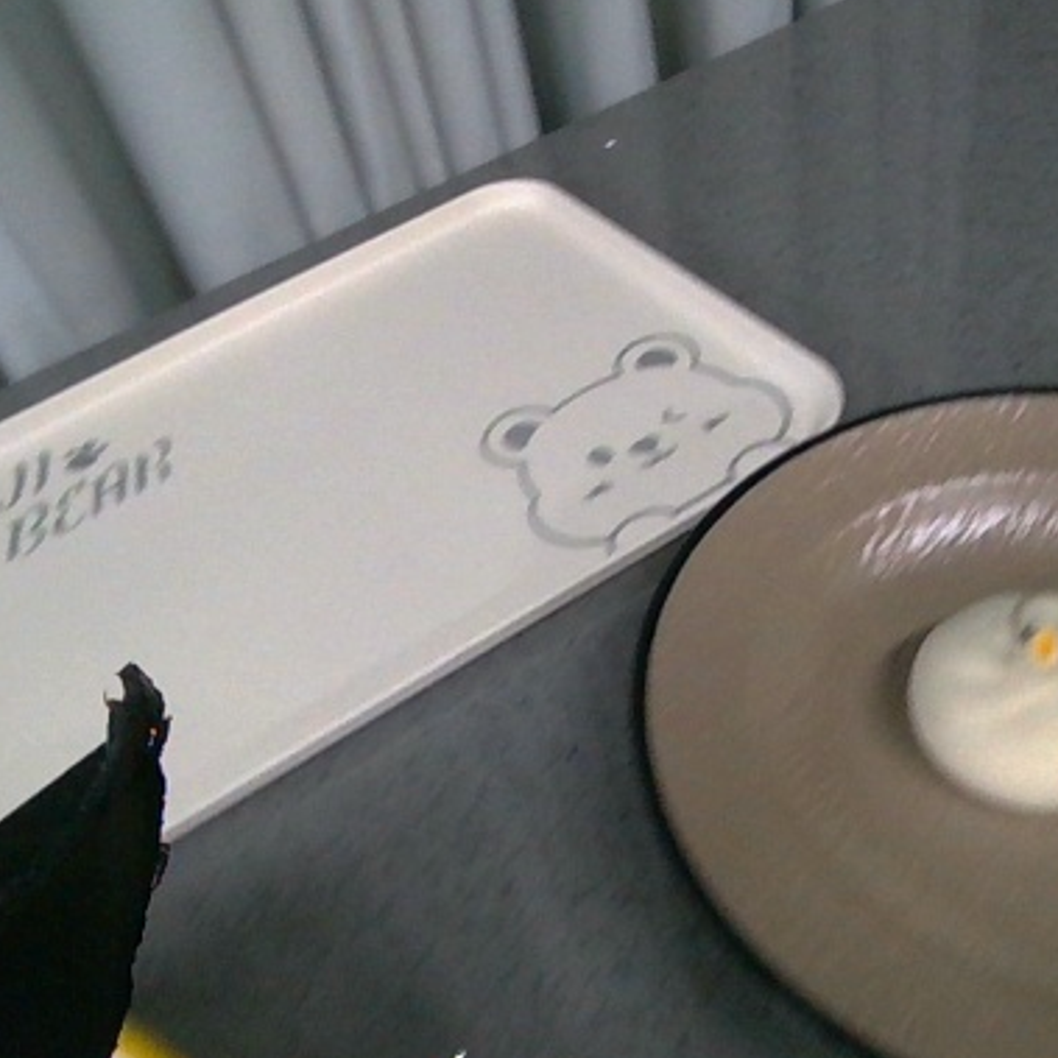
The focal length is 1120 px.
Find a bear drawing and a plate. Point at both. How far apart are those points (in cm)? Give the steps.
Bear drawing: pixel (668, 428), depth ≈ 45.4 cm
Plate: pixel (936, 917), depth ≈ 27.0 cm
Offset across the image ≈ 14.2 cm
Depth offset = 45.4 - 27.0 = 18.4 cm
Straight-line distance = sqrt(offset across the image^2 + depth offset^2) = sqrt(14.2^2 + 18.4^2) = 23.2 cm
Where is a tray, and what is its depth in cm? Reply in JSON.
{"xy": [308, 503], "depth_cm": 46.8}
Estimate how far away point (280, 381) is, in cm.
54.1
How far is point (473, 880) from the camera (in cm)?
32.7
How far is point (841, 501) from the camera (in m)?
0.35
